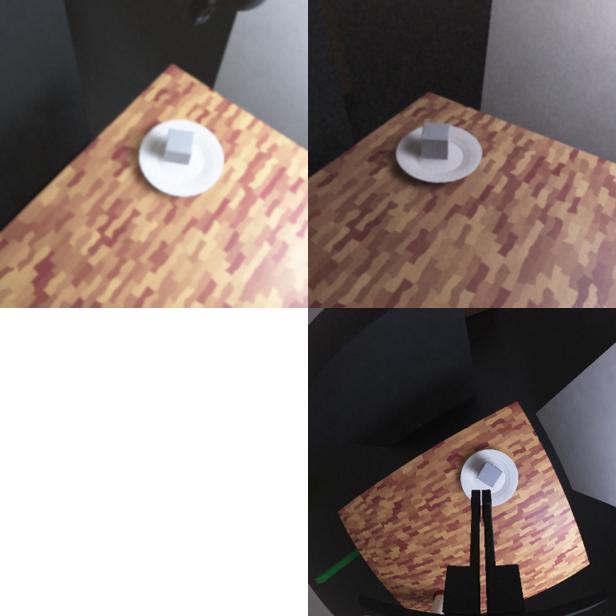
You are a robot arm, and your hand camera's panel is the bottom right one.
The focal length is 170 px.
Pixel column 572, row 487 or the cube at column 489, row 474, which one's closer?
The cube at column 489, row 474
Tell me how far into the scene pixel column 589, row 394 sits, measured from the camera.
48.1 centimetres
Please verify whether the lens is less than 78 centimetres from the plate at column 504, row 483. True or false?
True
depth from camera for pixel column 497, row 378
117.8 centimetres
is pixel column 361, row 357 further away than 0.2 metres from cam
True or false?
True
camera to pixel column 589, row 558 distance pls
108.8 centimetres
